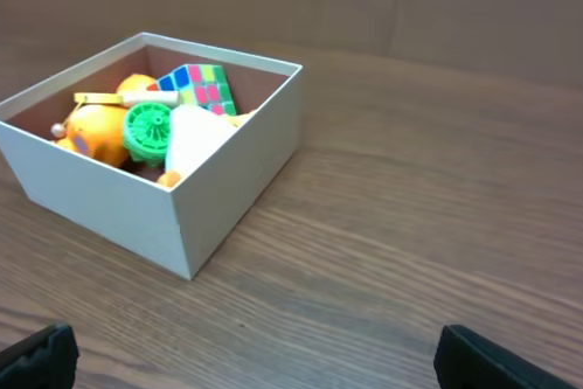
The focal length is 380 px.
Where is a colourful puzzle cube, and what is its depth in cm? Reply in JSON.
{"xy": [199, 81], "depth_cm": 36.1}
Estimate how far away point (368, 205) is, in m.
0.34
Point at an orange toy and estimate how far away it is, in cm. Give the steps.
Pixel: (95, 123)
Edges: (68, 118), (123, 139)
Size in the image = sqrt((123 - 68)^2 + (139 - 118)^2) = 59 px
Physical size ≈ 5.1 cm
Distance from the camera = focal length * physical size / size in the image = 380 * 5.1 / 59 = 32.8 cm
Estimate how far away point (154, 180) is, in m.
0.34
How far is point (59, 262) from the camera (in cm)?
30.1
